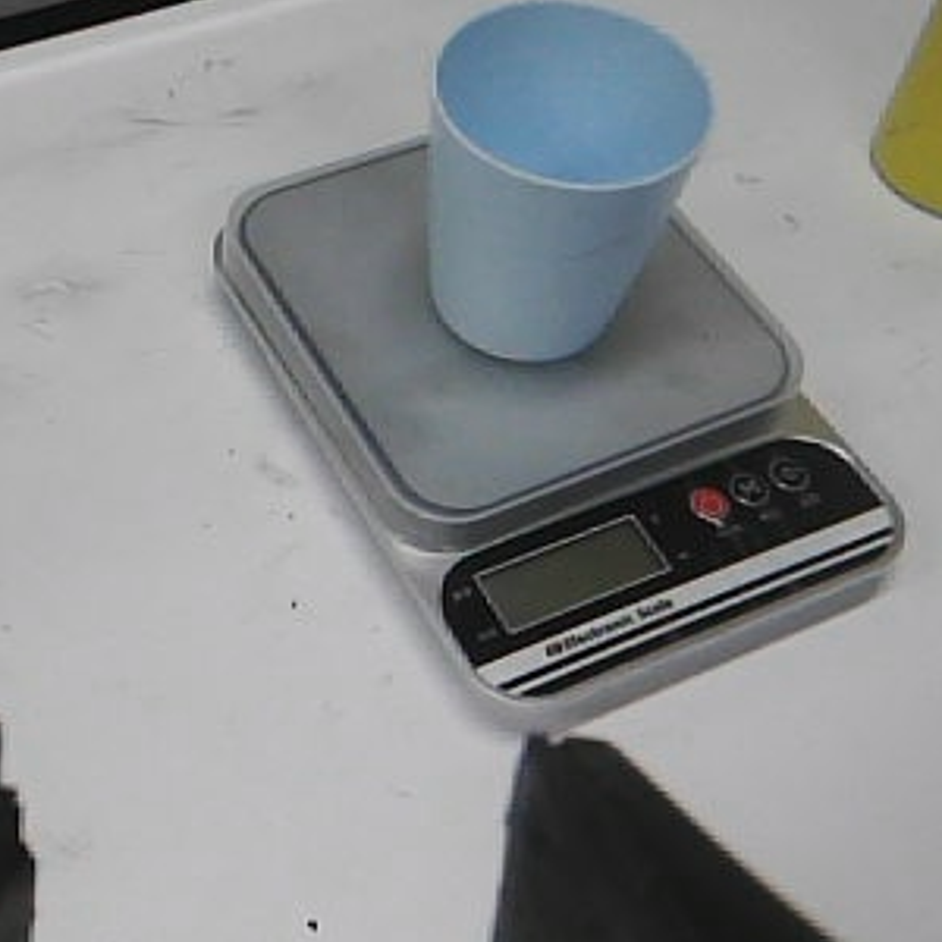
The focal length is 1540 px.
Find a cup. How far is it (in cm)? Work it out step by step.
Position in the image: (566, 108)
Edge pixels: (462, 338), (612, 9)
Apparent size = sqrt((612 - 462)^2 + (338 - 9)^2) = 362 px
Real size ≈ 10.0 cm
Depth = focal length * real size / apparent size = 1540 * 10.0 / 362 = 42.5 cm
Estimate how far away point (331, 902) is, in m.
0.396
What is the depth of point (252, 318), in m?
0.489
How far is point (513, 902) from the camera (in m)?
0.121
